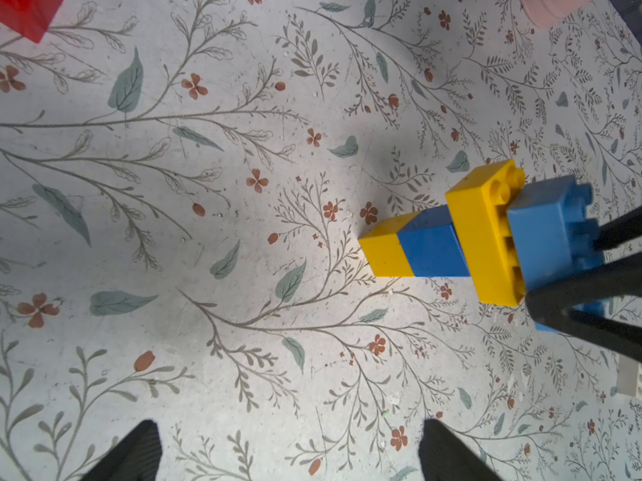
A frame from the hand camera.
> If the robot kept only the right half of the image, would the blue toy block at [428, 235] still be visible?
yes
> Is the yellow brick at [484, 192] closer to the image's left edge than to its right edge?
no
